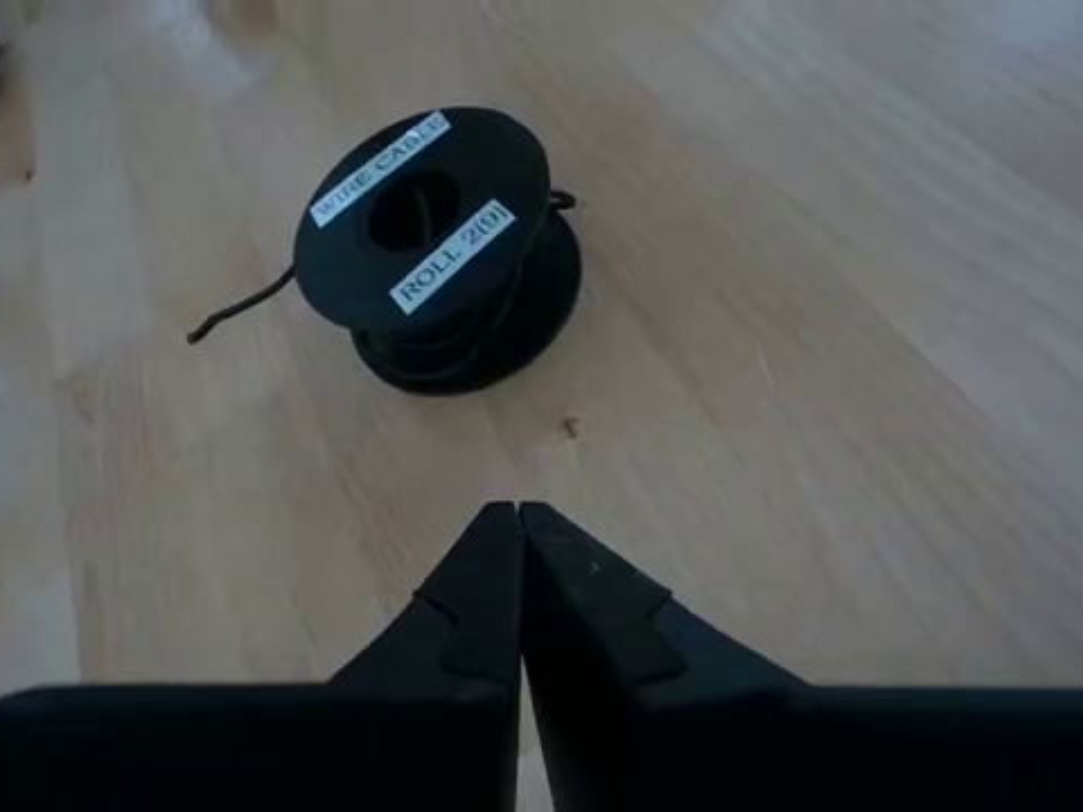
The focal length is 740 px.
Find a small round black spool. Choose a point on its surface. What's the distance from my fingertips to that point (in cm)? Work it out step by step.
Where the fingertips would meet: pixel (519, 533), depth ≈ 10.9 cm
Small round black spool: pixel (483, 323), depth ≈ 17.9 cm
Ahead = object depth − fingertip depth = 17.9 − 10.9 = 7.0 cm
Right of the fingertips ≈ -0.2 cm
Down from the fingertips ≈ -3.9 cm
Total distance = √(ahead² + right² + down²) = √(7.0² + (-0.2)² + (-3.9)²) = 8.0 cm
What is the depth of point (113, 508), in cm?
22.0
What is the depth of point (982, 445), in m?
0.142
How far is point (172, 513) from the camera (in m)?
0.210
